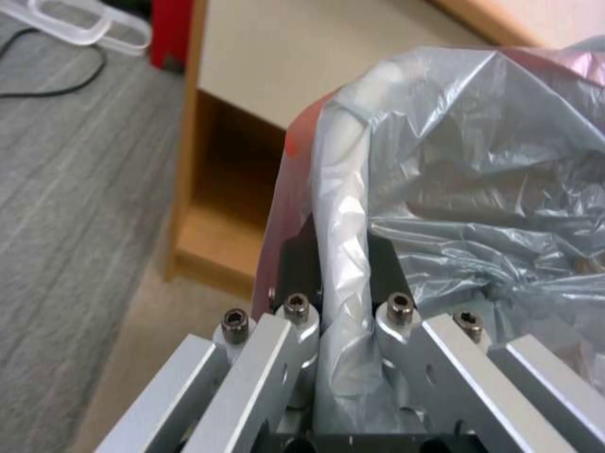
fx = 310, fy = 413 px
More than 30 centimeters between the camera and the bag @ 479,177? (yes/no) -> No.
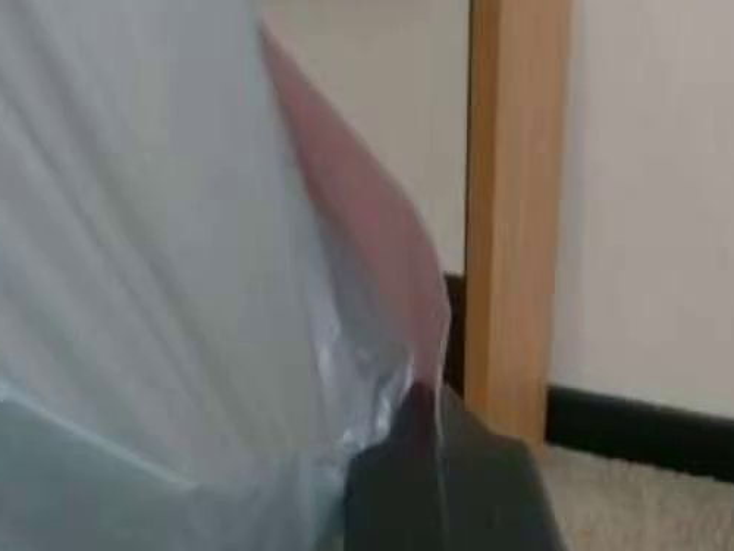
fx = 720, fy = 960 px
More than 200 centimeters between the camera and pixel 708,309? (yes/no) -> No.
